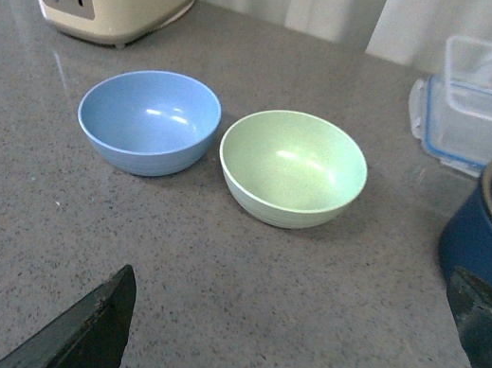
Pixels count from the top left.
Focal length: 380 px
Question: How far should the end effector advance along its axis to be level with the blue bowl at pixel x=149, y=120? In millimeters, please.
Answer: roughly 320 millimeters

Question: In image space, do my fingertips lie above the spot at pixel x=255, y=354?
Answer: yes

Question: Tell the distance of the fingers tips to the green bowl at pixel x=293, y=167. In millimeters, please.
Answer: roughly 303 millimeters

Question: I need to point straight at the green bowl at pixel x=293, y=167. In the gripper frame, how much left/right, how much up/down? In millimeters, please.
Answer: right: 33 millimeters, then down: 108 millimeters

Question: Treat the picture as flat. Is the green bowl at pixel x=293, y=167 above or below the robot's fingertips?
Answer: above

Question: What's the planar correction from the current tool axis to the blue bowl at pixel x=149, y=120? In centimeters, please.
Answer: left: 12.3 centimeters, then down: 6.9 centimeters

